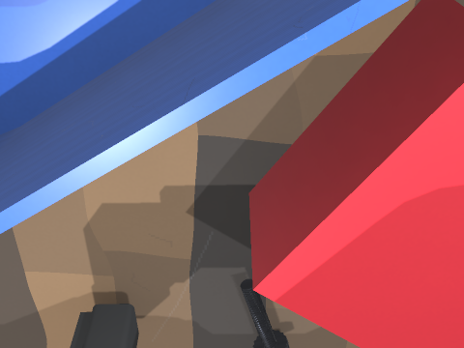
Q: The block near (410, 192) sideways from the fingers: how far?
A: Just about 1.6 centimeters right.
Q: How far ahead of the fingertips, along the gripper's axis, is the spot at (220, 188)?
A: Estimated 0.6 centimeters.
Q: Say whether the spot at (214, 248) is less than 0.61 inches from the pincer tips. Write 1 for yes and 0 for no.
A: 0
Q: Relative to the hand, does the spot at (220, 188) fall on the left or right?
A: I'd say left.
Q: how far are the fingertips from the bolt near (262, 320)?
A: Something like 0.5 centimeters.
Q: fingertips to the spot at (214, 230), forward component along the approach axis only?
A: 0.6 centimeters.
